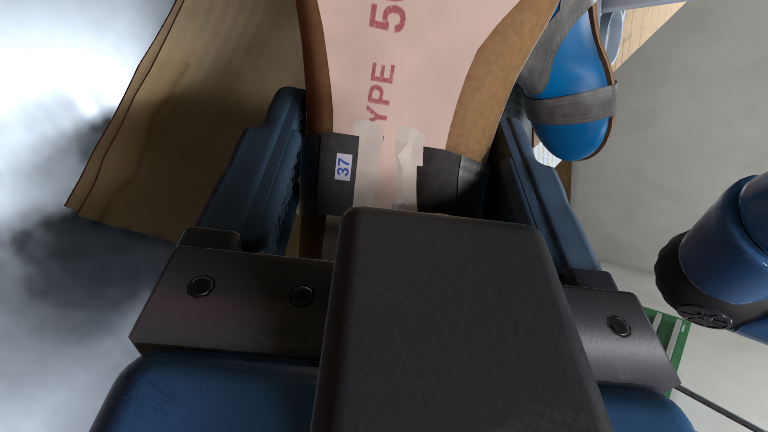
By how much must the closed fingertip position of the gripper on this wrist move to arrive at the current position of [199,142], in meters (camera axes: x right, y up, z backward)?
(-0.092, 0.001, -0.026)

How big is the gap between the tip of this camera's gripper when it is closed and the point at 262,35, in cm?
9.5

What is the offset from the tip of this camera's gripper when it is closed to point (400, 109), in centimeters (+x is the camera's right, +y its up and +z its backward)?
(0.0, 0.0, 3.4)

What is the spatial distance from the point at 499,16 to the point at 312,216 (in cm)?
8.6

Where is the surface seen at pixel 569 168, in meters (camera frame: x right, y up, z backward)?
(1.469, 0.376, -3.033)

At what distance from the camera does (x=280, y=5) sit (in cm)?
19.5

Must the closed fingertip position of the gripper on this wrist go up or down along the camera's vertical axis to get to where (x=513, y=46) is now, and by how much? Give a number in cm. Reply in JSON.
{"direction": "up", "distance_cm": 2.0}

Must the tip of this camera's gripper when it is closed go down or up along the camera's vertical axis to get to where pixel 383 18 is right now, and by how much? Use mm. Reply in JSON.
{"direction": "up", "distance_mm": 26}

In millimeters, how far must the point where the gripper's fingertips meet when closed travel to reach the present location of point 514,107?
311

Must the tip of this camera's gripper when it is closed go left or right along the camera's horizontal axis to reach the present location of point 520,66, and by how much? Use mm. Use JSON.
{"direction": "right", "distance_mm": 41}

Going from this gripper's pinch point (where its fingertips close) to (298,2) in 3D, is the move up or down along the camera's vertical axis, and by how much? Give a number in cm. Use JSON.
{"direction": "up", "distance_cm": 3.4}

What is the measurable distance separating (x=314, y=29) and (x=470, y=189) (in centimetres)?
7.1

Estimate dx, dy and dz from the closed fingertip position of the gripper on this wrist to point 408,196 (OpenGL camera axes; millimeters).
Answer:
(3, -27, 28)

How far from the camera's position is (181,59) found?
0.550ft

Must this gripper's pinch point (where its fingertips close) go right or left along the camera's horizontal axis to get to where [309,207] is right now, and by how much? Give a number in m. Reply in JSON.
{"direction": "left", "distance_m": 0.031}

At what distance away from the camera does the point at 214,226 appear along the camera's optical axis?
0.09 metres

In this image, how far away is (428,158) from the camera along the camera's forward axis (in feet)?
0.41

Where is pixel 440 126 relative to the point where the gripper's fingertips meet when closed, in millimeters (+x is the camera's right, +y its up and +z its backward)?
(12, -5, 33)

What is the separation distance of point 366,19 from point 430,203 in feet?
0.20

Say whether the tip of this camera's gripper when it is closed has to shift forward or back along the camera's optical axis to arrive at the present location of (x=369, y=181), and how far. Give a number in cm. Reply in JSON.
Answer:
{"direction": "back", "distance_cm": 2.9}
